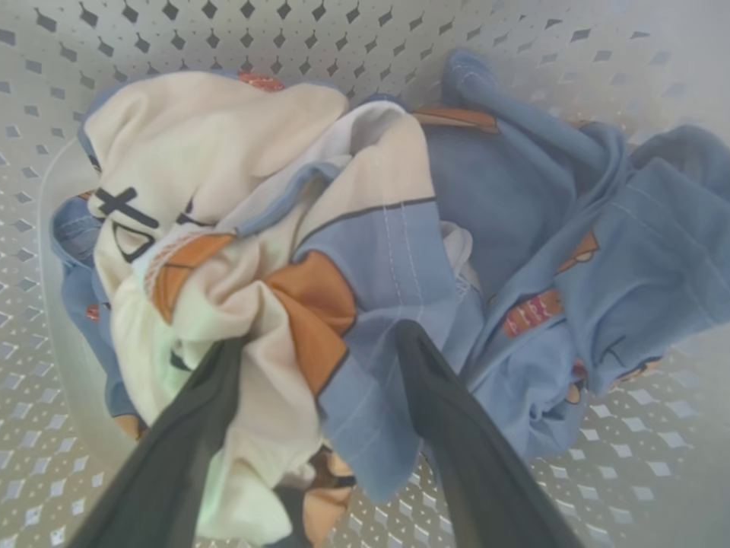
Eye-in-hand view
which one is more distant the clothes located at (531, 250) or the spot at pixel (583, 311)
The clothes located at (531, 250).
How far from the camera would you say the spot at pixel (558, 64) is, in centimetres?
13.8 centimetres.
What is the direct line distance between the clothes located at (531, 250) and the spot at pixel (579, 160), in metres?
0.033 metres.
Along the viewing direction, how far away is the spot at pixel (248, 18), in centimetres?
10.4 centimetres.
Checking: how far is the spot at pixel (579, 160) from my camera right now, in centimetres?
12.8 centimetres.
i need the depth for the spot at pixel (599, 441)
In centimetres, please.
17.1 centimetres.
